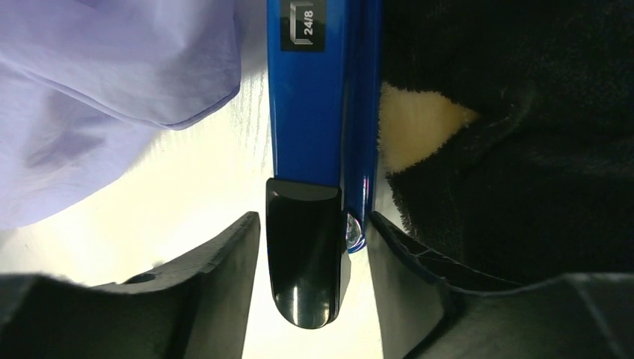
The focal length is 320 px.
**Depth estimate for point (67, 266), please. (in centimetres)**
26.9 cm

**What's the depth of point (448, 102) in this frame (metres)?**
0.121 m

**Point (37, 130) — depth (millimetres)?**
115 mm

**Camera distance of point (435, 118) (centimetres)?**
12.5 cm

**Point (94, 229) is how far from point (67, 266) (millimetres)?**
70 mm

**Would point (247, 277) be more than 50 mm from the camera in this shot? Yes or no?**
Yes

